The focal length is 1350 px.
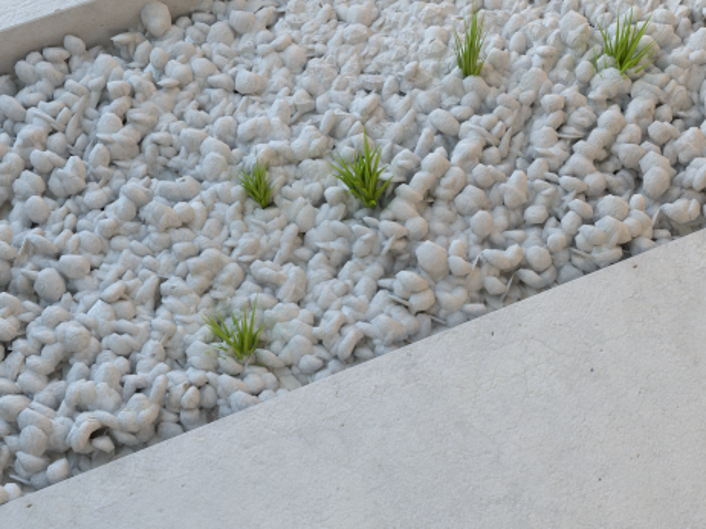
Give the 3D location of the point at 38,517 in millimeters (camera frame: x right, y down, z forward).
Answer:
(-419, 337, 1786)

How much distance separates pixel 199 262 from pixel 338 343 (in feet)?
0.77

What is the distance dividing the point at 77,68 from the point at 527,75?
704 millimetres

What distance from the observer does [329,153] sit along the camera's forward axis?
209cm

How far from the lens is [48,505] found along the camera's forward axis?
1794 mm

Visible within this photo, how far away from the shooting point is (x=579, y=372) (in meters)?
1.87

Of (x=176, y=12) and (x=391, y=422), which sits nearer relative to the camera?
(x=391, y=422)

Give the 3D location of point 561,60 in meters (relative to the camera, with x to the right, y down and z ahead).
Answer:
(0.33, -0.31, 2.14)

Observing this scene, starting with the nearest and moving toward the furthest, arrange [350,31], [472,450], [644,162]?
[472,450], [644,162], [350,31]

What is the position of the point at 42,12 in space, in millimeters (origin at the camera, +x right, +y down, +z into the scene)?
(-472, -378, 2131)

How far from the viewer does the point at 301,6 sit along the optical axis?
7.28 ft

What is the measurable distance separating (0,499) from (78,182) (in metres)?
0.51

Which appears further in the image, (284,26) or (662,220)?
(284,26)

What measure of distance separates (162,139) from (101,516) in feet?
1.98

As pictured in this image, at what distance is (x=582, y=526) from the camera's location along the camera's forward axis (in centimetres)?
176

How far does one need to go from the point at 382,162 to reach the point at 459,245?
8.3 inches

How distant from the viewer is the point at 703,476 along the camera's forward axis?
1.79m

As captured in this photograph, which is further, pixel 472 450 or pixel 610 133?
pixel 610 133

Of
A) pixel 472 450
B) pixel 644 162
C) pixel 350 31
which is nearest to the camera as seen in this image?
pixel 472 450

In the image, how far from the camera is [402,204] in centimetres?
199

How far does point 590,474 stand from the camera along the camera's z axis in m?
1.80

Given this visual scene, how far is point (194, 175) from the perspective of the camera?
6.85 feet

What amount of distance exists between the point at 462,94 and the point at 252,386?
1.88ft
